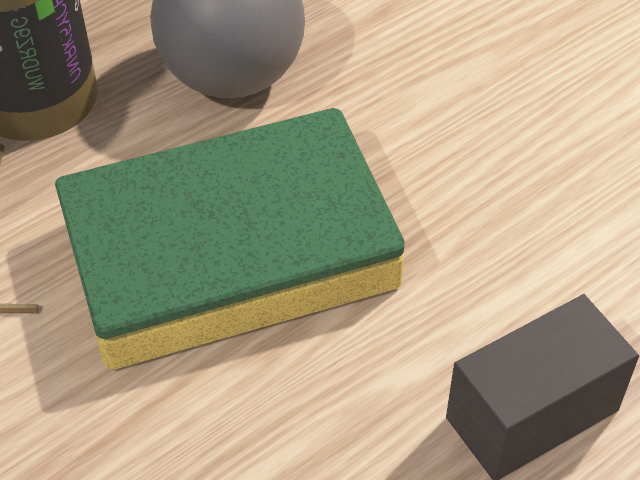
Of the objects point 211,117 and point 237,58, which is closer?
point 237,58

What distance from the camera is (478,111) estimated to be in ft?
1.50

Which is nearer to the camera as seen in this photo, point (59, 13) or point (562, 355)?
point (562, 355)

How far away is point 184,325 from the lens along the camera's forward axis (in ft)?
1.25

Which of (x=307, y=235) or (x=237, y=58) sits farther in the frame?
(x=237, y=58)

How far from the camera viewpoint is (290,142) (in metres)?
0.41

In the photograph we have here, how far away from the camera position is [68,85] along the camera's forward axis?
438 millimetres

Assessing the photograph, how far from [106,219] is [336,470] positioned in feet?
0.36

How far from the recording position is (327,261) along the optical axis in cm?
38.4

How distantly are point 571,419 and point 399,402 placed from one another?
54 mm

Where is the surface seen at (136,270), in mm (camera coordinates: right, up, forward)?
(-58, -10, 382)

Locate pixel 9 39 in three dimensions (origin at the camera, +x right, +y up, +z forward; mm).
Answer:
(-105, 68, 410)

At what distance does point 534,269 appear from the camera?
1.352 feet

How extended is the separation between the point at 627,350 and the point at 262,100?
177 mm

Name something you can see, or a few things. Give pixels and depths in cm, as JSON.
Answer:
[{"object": "sponge", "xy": [228, 236], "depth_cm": 39.0}]

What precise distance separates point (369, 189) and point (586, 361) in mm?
95

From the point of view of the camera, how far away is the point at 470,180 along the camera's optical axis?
436 millimetres

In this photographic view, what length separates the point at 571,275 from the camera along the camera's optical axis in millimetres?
410
